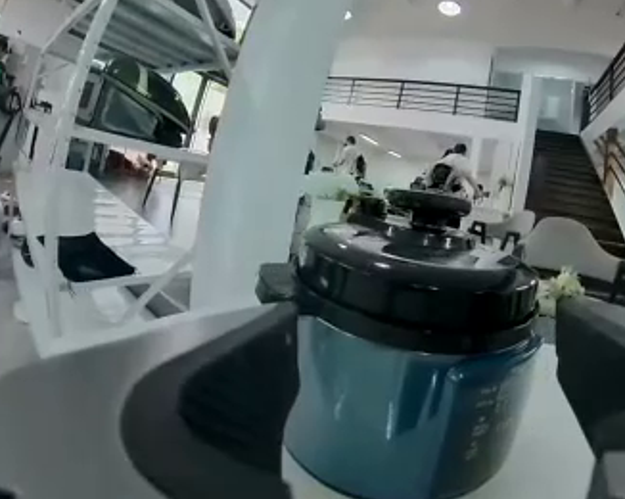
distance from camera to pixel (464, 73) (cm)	508.3
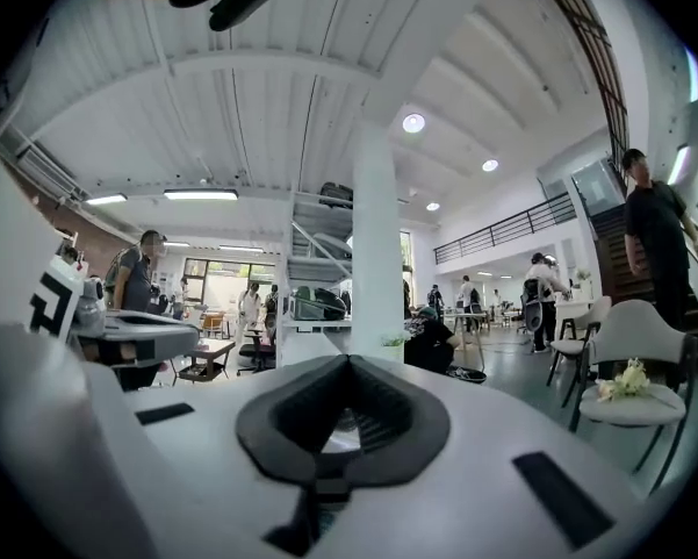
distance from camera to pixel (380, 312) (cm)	94.1
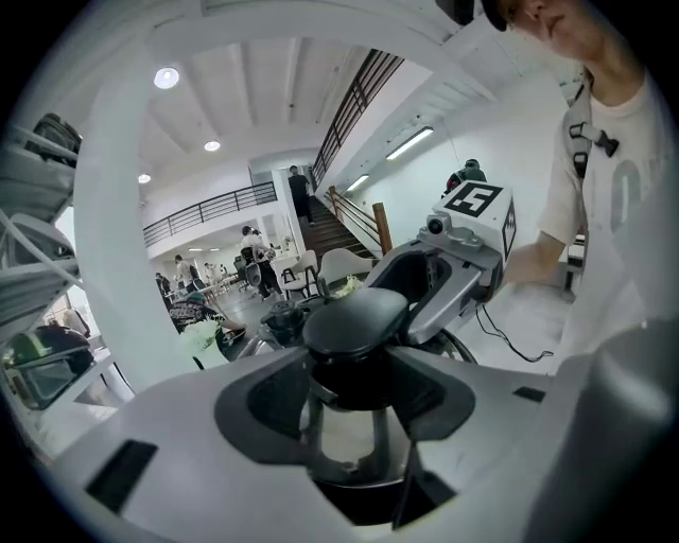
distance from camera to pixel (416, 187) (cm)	311.9
